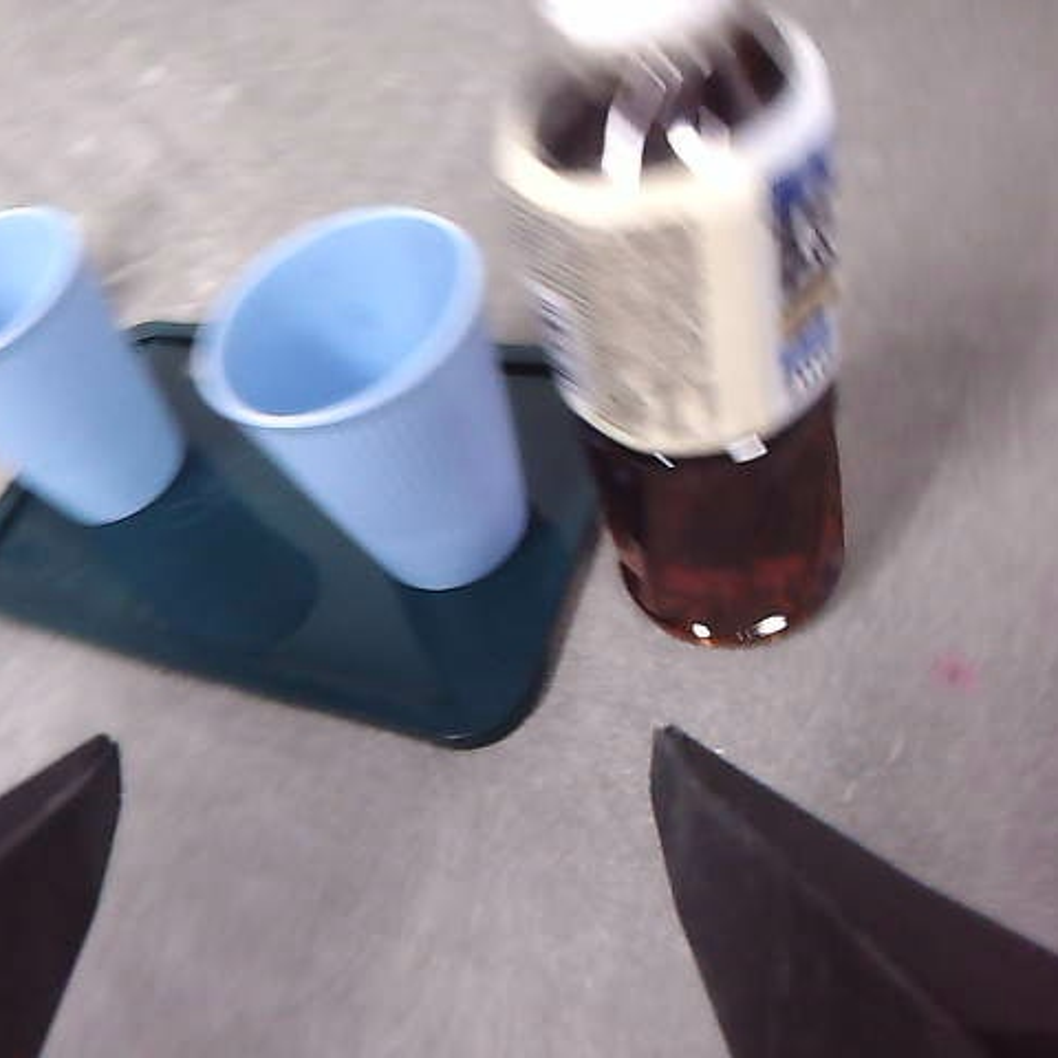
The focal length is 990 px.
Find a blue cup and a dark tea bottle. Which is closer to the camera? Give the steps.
Blue cup: pixel (65, 406), depth ≈ 36.1 cm
Dark tea bottle: pixel (666, 131), depth ≈ 17.3 cm
Comparison: 17.3 < 36.1
Closer: dark tea bottle
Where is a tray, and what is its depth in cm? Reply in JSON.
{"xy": [230, 585], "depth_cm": 37.6}
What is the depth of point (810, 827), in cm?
9.5
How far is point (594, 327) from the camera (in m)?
0.206
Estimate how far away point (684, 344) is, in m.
0.200
